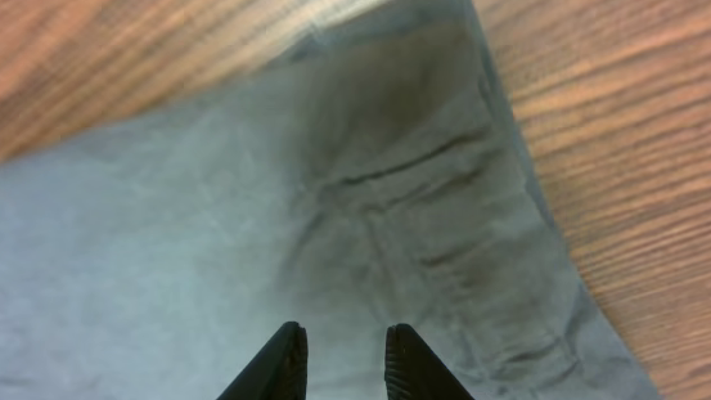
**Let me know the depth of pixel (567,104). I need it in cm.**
17.9 cm

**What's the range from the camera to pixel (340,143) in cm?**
19.3 cm

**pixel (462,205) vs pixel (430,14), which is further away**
pixel (462,205)

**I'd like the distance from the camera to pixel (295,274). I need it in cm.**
21.9 cm

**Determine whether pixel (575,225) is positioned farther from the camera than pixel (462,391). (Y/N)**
Y

